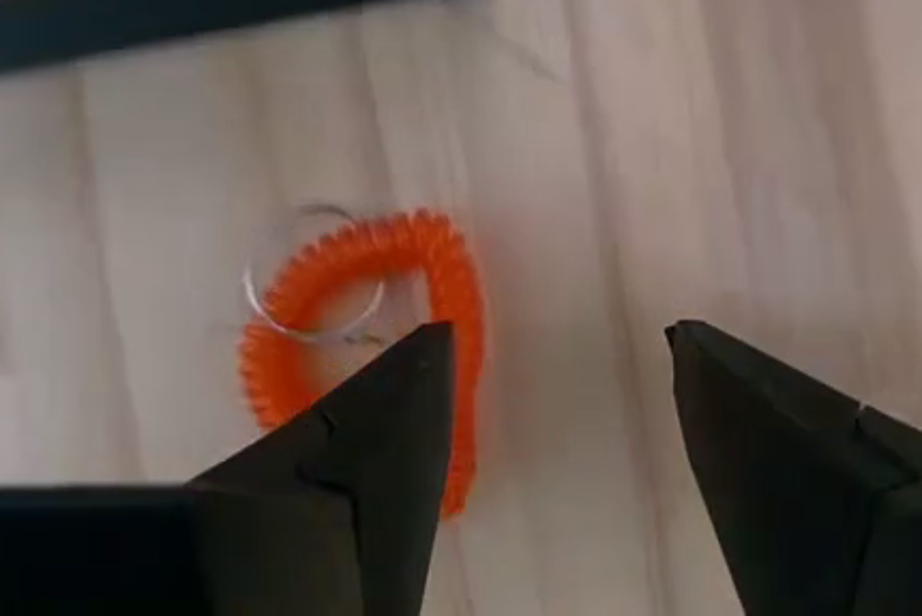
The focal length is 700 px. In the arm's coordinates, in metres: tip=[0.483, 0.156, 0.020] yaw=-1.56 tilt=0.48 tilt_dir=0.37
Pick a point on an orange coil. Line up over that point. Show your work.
Orange coil: at (387, 247)
Going straight down, the gripper lands at: (578, 350)
Error right in the image ≈ -0.033 m
Error up in the image ≈ 0.019 m
Image right, in the arm's axes = (cos(yaw), sin(yaw)) = (cos(-1.56), sin(-1.56)) = (0.011, -1.000)
Image up, in the arm's axes = (-sin(yaw), cos(yaw)) = (1.000, 0.011)
Move = error right × image right + error up × image up = -0.033 × (0.011, -1.000) + 0.019 × (1.000, 0.011) = (0.019, 0.033) m
Goal = tip + move = (0.483, 0.156) + (0.019, 0.033) = (0.502, 0.189) m
Distance to move = √(0.019² + 0.033²) = 0.038 m
Lined up already (within 0.02 m)? 0.038 ≥ 0.02, so no
